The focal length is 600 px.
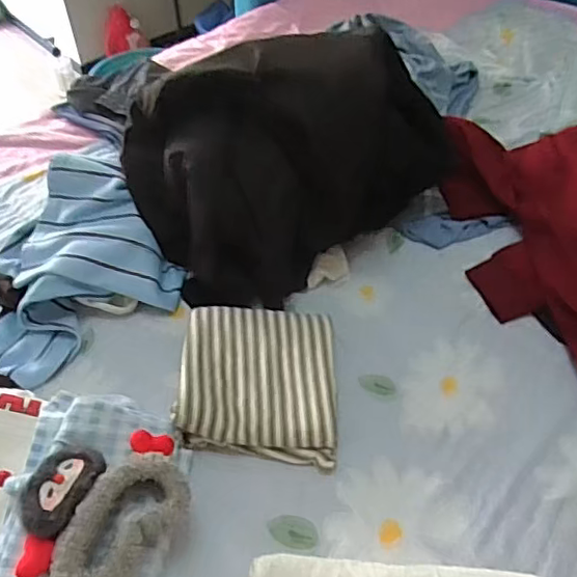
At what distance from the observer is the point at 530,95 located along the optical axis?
1279mm

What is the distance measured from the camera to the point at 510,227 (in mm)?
980

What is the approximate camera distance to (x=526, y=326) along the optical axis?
866 mm

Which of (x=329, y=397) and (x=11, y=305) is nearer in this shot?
(x=329, y=397)

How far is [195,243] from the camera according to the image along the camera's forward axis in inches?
33.53

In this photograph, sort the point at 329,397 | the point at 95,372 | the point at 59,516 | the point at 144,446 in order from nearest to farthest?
1. the point at 59,516
2. the point at 144,446
3. the point at 329,397
4. the point at 95,372

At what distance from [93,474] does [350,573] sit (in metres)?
0.28

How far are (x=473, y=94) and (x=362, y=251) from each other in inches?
20.34

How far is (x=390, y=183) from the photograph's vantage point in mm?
899

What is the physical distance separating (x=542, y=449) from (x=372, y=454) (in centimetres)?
21.3

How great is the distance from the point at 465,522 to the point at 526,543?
6.8cm

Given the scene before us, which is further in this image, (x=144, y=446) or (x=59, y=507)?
(x=144, y=446)

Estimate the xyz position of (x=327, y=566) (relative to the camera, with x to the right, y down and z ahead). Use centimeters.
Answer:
(4.0, 28.7, 62.2)

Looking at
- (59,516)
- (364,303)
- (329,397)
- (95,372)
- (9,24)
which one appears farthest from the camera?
(9,24)

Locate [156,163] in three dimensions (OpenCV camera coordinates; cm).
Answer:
(-19.2, -18.2, 87.5)

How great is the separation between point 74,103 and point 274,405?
2.607ft

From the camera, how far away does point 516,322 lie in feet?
2.88

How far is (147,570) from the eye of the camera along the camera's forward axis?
0.59 meters

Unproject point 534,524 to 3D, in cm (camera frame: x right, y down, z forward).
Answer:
(28.1, 26.9, 68.6)

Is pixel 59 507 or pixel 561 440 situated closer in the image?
pixel 59 507

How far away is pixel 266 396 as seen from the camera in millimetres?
733

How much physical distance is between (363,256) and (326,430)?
1.131 ft

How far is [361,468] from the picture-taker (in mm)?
718
